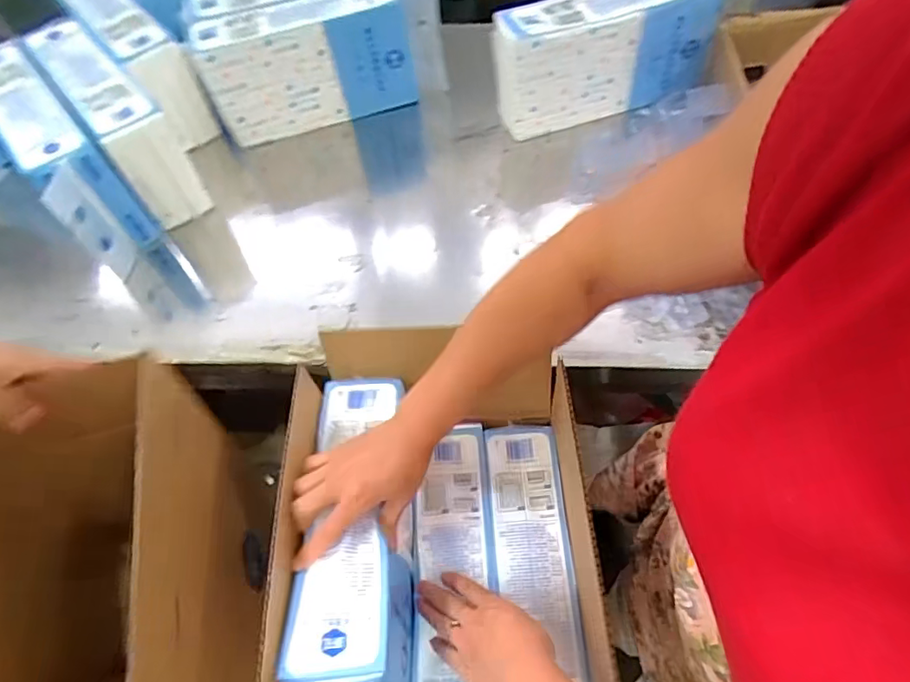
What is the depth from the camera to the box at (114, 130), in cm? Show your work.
Edge pixels: (50, 24), (198, 217)
Actual size parallel to the image plane ≈ 35.6 cm
Apparent size = √((198 - 50)² + (217 - 24)²) = 243 px
Focal length ≈ 550 px
Depth = focal length × actual size / apparent size = 550 × 35.6 / 243 = 80.6 cm
